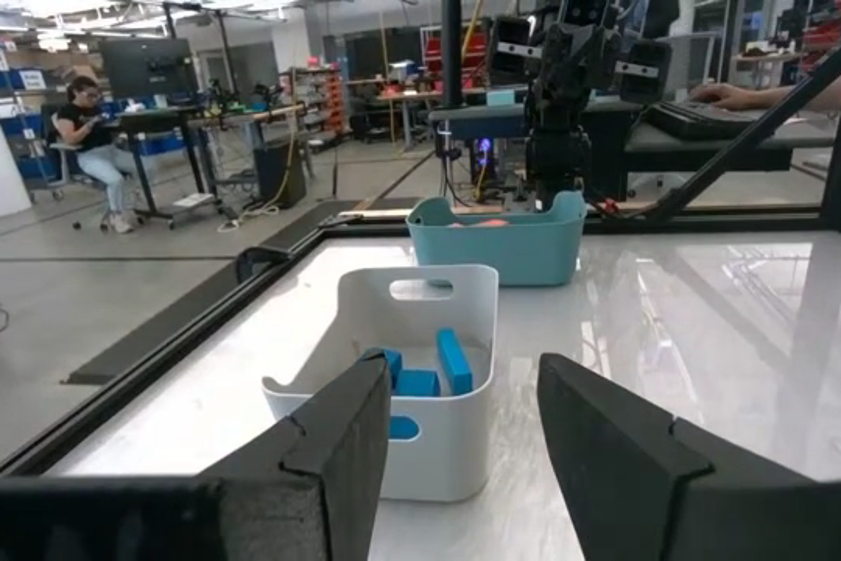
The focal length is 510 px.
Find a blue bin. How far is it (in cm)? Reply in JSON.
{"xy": [528, 248], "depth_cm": 57.9}
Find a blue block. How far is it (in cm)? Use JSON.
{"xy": [449, 345], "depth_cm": 42.3}
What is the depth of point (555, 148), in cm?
66.9
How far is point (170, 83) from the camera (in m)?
3.536
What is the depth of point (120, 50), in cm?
332.7
